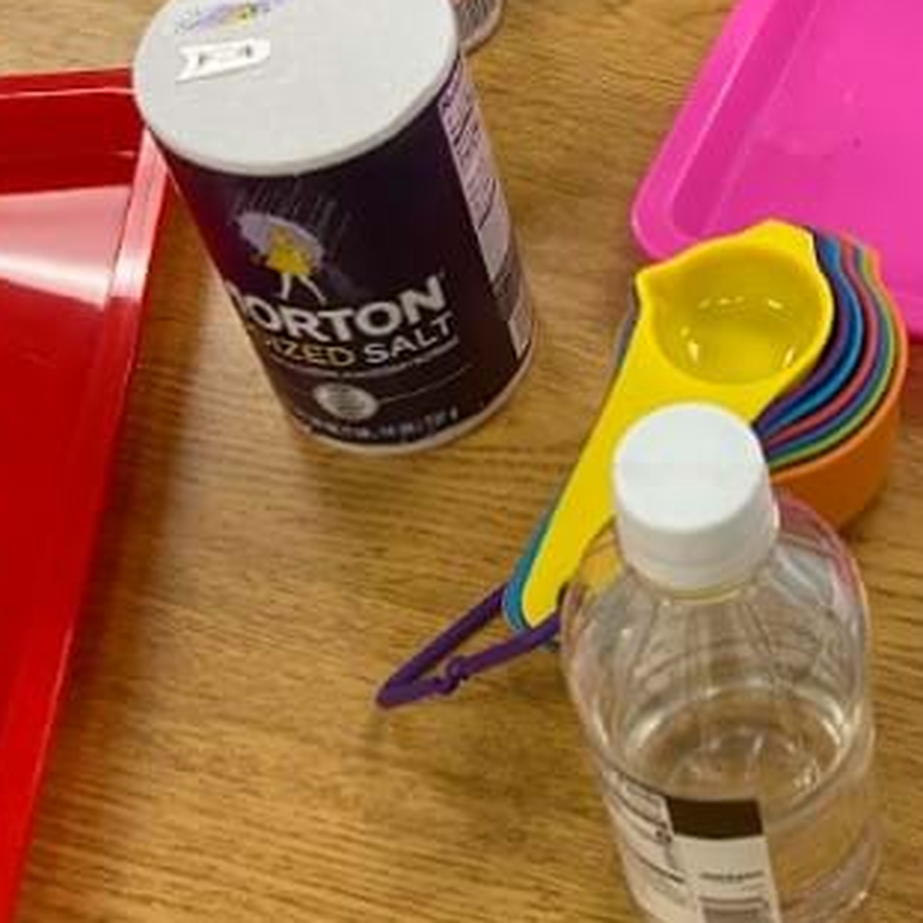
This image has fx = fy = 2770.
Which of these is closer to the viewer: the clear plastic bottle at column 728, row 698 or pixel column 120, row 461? clear plastic bottle at column 728, row 698
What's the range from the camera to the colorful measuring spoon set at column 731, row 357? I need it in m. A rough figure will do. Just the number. 0.74
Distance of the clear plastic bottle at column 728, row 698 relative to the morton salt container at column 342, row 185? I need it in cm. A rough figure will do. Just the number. 15
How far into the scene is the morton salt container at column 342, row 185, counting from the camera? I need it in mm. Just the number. 671
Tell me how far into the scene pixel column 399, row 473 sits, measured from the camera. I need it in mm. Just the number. 767
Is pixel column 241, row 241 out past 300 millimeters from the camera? yes
